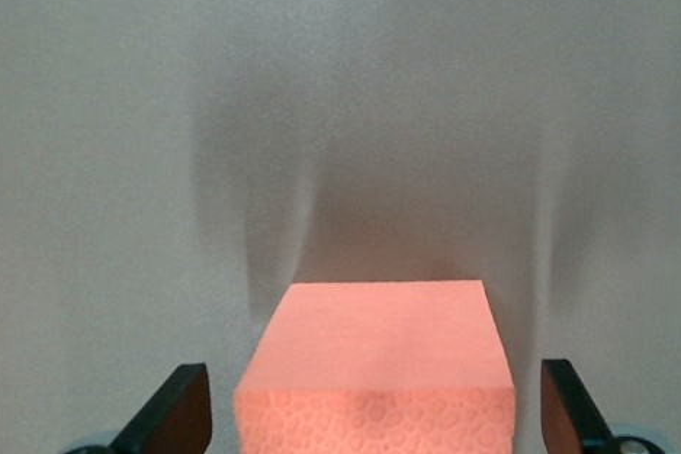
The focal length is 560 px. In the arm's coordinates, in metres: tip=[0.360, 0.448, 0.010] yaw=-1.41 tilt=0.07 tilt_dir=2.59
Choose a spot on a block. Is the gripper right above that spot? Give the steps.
Block: at (375, 399)
Going straight down, the gripper lands at: (375, 370)
Error right in the image: about 0.005 m
Error up in the image: about 0.020 m (as if seen from straight overhead; perspective puts the point's pixel below the landing spot)
Image right, in the arm's axes = (cos(yaw), sin(yaw)) = (cos(-1.41), sin(-1.41)) = (0.160, -0.987)
Image up, in the arm's axes = (-sin(yaw), cos(yaw)) = (0.987, 0.160)
Move = error right * image right + error up * image up = 0.005 * (0.160, -0.987) + 0.020 * (0.987, 0.160) = (0.021, -0.002) m
New position = tip + move = (0.360, 0.448) + (0.021, -0.002) = (0.381, 0.446) m
Length of the move = sqrt(0.021^2 + (-0.002)^2) = 0.021 m
Lined up (within 0.02 m)? 0.021 >= 0.02, so no
